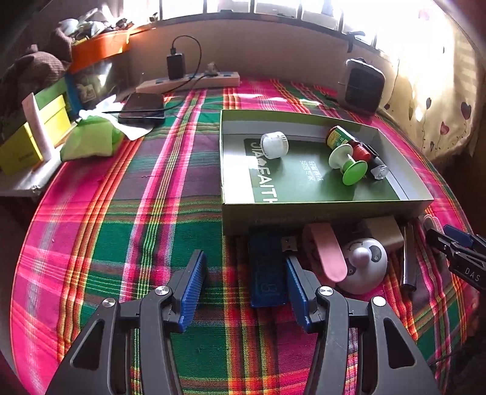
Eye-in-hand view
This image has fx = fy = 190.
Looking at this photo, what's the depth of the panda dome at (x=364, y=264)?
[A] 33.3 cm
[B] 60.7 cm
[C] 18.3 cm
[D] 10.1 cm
D
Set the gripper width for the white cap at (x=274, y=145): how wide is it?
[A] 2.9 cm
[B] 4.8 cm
A
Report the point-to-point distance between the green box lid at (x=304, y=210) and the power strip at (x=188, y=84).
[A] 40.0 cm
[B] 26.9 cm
A
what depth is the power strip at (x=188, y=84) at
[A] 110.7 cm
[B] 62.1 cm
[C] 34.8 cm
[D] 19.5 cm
C
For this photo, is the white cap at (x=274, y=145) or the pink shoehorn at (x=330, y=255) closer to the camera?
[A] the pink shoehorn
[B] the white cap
A
